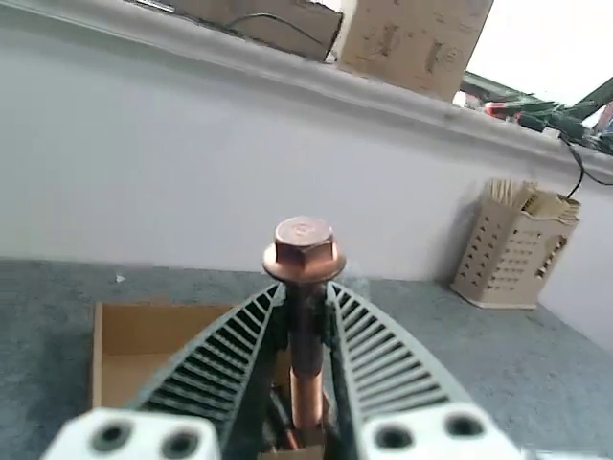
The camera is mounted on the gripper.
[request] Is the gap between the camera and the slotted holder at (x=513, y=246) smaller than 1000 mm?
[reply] yes
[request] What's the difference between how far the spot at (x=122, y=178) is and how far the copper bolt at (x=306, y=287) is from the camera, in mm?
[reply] 338 mm
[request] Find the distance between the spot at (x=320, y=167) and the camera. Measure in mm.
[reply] 541 mm
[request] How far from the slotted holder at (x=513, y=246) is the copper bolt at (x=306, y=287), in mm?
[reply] 601 mm
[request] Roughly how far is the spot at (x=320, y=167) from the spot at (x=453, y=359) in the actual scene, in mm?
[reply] 275 mm
